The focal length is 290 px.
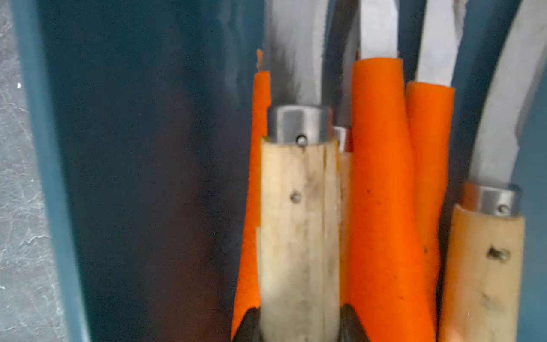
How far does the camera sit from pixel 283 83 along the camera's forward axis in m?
0.071

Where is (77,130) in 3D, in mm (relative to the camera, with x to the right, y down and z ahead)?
(-44, -9, 70)

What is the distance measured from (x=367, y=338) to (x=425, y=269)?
0.098ft

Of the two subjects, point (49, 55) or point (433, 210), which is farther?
point (433, 210)

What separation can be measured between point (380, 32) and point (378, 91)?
0.017m

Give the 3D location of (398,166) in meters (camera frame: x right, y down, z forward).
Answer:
(0.040, -0.001, 0.088)

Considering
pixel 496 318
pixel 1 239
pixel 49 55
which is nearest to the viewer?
pixel 49 55

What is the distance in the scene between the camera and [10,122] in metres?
0.174

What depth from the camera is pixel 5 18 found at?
0.162 metres

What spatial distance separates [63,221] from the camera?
0.070 metres

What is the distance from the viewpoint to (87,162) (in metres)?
0.073

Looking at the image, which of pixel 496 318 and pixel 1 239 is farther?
pixel 1 239

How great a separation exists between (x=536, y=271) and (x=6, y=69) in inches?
10.47

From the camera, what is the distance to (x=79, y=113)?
71 millimetres

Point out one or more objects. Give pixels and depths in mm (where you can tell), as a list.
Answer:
- pale wood-handled sickle (299, 236): 69 mm
- teal storage tub (143, 79)

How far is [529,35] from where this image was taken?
0.079 metres

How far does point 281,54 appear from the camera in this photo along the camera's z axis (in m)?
0.070

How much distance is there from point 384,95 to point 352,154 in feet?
0.068
